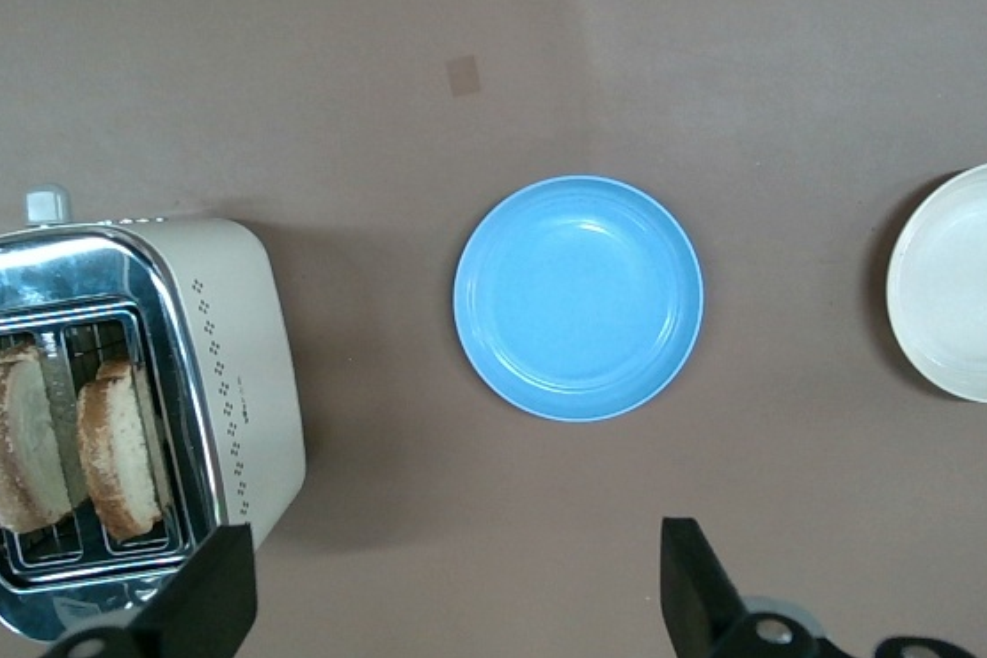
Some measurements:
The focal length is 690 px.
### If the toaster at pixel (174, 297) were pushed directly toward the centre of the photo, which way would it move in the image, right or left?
right

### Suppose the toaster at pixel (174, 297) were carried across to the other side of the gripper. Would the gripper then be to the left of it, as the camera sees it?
yes

